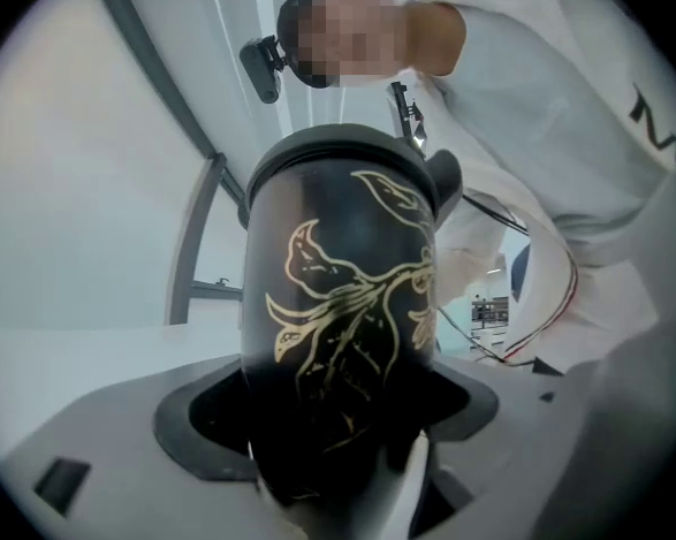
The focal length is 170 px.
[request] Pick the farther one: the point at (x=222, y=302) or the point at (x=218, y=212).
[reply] That's the point at (x=222, y=302).
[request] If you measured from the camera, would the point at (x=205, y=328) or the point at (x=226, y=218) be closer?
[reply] The point at (x=205, y=328) is the nearer one.
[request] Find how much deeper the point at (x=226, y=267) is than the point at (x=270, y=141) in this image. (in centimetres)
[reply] Around 24.2 centimetres, I think.
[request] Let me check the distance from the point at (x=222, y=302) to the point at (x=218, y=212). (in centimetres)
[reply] I'd say 71.5 centimetres.
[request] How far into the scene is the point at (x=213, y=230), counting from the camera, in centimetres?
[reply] It's 106.9 centimetres away.
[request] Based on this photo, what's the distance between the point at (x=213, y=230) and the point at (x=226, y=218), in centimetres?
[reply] Around 19.2 centimetres, point to point.
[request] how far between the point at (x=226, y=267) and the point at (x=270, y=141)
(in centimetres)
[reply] 106.9 centimetres
